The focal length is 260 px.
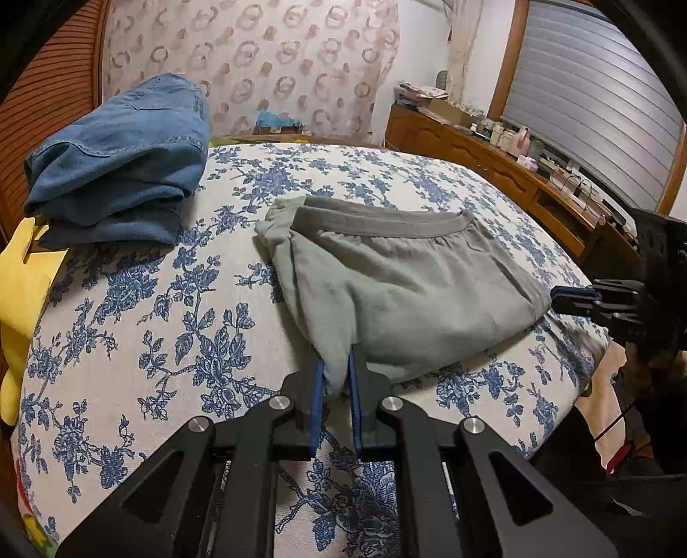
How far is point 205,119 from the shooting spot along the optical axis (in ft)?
0.686

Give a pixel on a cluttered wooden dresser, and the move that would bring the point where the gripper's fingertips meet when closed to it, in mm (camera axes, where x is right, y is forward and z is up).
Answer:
(494,150), offset (938, 1096, 860)

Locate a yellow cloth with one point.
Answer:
[22,292]

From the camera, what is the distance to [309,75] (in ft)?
4.835

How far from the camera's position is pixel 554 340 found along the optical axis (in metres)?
0.180

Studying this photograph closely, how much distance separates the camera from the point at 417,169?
15.40 inches

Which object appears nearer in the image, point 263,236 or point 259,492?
point 259,492

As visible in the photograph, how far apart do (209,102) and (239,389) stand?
2.060m

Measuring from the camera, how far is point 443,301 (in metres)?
0.157

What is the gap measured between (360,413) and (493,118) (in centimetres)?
219.3

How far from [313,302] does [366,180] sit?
23.1cm

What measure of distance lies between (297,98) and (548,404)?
2.127 m

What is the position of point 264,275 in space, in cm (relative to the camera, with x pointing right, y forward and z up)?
(-4.8, 17.1, 0.9)

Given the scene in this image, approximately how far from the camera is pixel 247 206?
0.738 feet

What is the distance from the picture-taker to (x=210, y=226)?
0.647ft

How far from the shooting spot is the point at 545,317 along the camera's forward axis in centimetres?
19.9

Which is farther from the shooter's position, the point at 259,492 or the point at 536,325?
the point at 536,325

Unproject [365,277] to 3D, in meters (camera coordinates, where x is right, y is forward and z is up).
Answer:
(0.018, 0.164, 0.007)

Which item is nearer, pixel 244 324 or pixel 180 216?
pixel 244 324
